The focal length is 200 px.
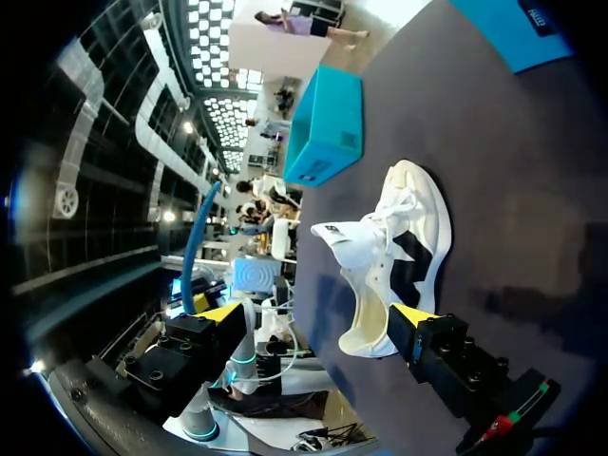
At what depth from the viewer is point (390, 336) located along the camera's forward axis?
0.327 feet

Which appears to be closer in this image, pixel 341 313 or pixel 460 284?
pixel 460 284

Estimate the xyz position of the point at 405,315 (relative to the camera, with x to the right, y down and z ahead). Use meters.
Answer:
(0.044, 0.041, 0.087)

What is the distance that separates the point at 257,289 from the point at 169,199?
5.246 metres

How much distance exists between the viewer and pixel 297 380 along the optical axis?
1.397 m

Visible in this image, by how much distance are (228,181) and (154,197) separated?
3.126 meters

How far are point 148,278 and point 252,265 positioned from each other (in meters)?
4.812

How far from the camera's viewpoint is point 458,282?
20.6 cm

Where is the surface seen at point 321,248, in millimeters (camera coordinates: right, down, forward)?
(14, 52, 698)

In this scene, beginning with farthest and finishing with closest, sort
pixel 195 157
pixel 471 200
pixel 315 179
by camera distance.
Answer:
pixel 195 157
pixel 315 179
pixel 471 200

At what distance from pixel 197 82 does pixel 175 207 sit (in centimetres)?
479.2

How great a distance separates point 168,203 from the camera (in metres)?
5.507

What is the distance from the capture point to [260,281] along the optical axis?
3.138m

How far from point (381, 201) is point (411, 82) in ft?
0.942

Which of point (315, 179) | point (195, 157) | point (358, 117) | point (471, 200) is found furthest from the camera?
point (195, 157)

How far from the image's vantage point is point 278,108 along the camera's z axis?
19.873 ft

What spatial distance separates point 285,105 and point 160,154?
14.975 feet

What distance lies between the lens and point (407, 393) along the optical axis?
0.232 meters

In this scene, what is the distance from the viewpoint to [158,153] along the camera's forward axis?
429.9cm

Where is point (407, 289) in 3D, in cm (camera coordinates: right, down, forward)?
(10.8, 6.7, 21.7)

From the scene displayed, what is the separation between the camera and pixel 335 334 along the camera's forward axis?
52.0 cm

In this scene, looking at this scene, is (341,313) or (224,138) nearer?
(341,313)
